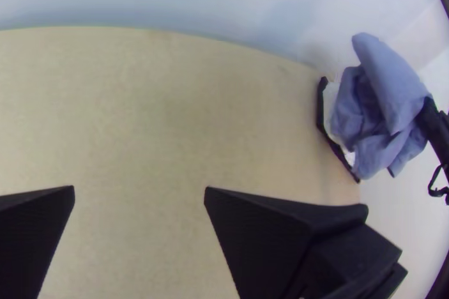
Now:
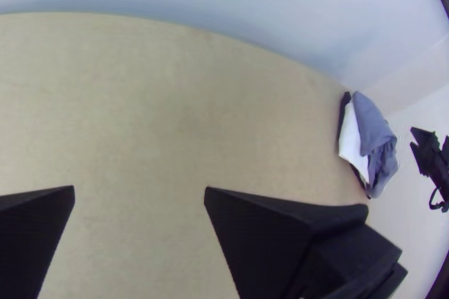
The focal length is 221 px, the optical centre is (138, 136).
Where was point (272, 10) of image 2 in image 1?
[231, 2]
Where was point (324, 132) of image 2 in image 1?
[300, 120]
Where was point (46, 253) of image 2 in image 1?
on the gripper
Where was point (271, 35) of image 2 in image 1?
[235, 27]
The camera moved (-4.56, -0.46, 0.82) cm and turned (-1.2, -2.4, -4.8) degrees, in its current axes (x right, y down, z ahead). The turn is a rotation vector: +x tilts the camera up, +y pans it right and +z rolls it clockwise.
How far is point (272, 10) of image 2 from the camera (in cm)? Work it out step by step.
In image 1: (231, 2)
Lens distortion: too large to triangulate
Estimated depth: about 31.9 cm
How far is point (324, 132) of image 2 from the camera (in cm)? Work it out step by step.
In image 1: (300, 120)
Lens distortion: too large to triangulate
Estimated depth: about 36.0 cm
